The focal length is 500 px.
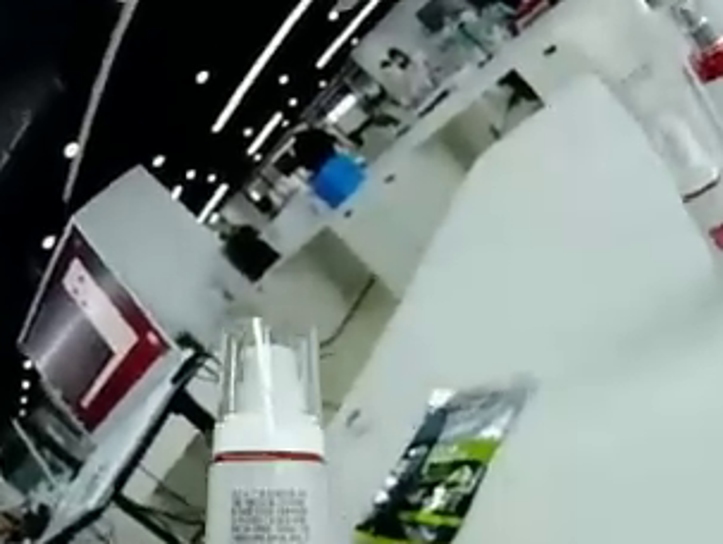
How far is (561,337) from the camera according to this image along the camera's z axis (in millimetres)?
388

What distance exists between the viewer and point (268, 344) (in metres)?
0.127

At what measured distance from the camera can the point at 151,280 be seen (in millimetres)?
4429

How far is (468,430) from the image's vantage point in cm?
38.1

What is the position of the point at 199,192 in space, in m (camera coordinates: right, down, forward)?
(-1.624, -0.848, 4.941)

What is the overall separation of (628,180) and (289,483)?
1.706ft

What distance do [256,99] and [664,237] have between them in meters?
5.109

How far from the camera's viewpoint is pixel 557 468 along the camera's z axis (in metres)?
0.279

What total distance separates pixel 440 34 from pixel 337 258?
305.9 cm

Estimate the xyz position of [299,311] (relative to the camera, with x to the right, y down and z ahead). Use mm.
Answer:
(-481, 305, 3900)

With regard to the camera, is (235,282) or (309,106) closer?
(235,282)

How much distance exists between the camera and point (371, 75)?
5236 mm

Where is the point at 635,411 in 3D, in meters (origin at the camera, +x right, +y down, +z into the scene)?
(0.169, 0.075, 0.264)

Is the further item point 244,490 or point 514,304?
point 514,304

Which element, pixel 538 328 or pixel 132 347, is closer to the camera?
pixel 538 328

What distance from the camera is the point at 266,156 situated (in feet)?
16.559

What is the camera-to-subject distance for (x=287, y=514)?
10.0cm

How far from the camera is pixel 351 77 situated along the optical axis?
5210mm

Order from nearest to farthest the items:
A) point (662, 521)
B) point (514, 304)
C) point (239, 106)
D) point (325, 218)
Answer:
1. point (662, 521)
2. point (514, 304)
3. point (325, 218)
4. point (239, 106)

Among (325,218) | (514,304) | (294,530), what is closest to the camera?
(294,530)

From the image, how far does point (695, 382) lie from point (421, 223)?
2767mm

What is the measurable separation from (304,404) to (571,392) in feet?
0.872

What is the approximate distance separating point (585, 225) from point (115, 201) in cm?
491.6
